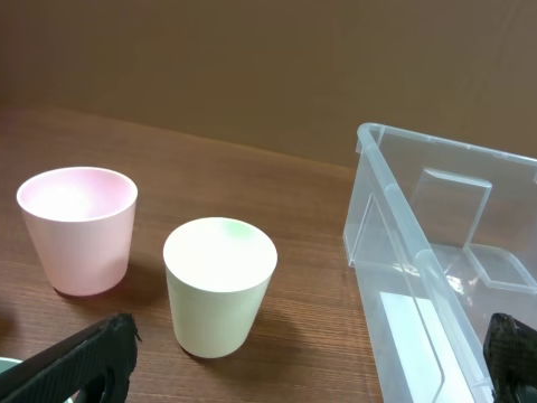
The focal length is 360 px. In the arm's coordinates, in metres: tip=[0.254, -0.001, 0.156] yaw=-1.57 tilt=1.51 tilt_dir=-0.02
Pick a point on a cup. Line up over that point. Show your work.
Cup: pixel (77, 200)
Where the gripper would land: below the picture
Gap right in the picture ≈ -0.173 m
Gap up in the picture ≈ 0.196 m
Picture right, in the arm's axes = (cos(yaw), sin(yaw)) = (cos(-1.57), sin(-1.57)) = (0.001, -1.000)
Picture up, in the arm's axes = (-sin(yaw), cos(yaw)) = (1.000, 0.001)
Move = gap right * picture right + gap up * picture up = -0.173 * (0.001, -1.000) + 0.196 * (1.000, 0.001) = (0.196, 0.173) m
New position = tip + move = (0.254, -0.001) + (0.196, 0.173) = (0.450, 0.172) m
Distance to move = sqrt(0.196^2 + 0.173^2) = 0.261 m
Lined up to begin with (within 0.02 m)? 0.261 >= 0.02, so no
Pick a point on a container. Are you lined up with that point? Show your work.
Container: pixel (484, 233)
Where the gripper would land: below the picture
Gap right in the picture ≈ 0.268 m
Gap up in the picture ≈ 0.326 m
Picture right, in the arm's axes = (cos(yaw), sin(yaw)) = (cos(-1.57), sin(-1.57)) = (0.001, -1.000)
Picture up, in the arm's axes = (-sin(yaw), cos(yaw)) = (1.000, 0.001)
Move = gap right * picture right + gap up * picture up = 0.268 * (0.001, -1.000) + 0.326 * (1.000, 0.001) = (0.326, -0.268) m
New position = tip + move = (0.254, -0.001) + (0.326, -0.268) = (0.580, -0.269) m
Distance to move = sqrt(0.326^2 + (-0.268)^2) = 0.422 m
Lined up (within 0.02 m)? 0.422 >= 0.02, so no
